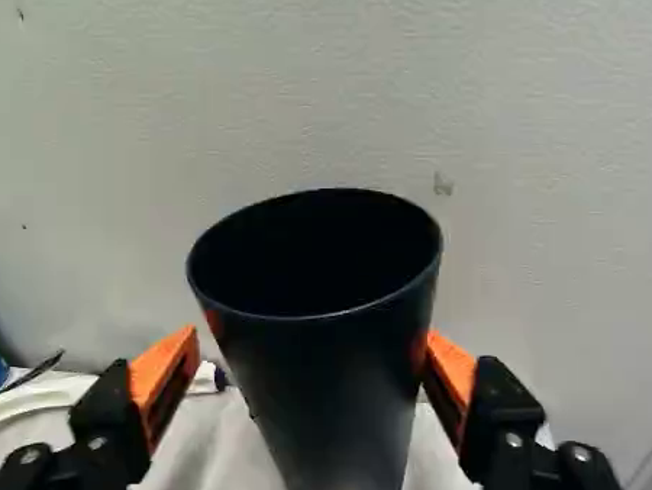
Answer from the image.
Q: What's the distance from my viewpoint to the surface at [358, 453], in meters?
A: 0.129 m
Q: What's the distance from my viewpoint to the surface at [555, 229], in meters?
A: 0.177 m
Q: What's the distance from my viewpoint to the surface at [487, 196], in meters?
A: 0.174 m
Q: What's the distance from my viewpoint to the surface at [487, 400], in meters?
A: 0.118 m
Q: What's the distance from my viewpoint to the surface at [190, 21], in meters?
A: 0.156 m
